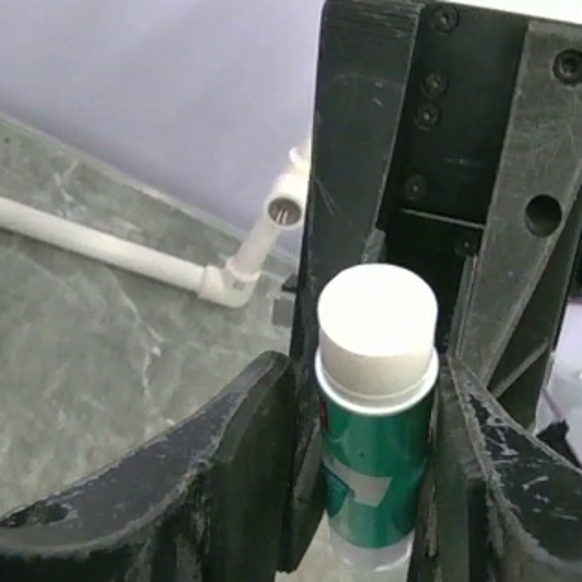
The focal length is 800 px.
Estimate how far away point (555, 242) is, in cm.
17.1
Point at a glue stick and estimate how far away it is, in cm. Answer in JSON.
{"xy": [378, 361], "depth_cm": 11.3}
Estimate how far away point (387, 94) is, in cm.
17.8
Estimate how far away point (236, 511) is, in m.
0.105
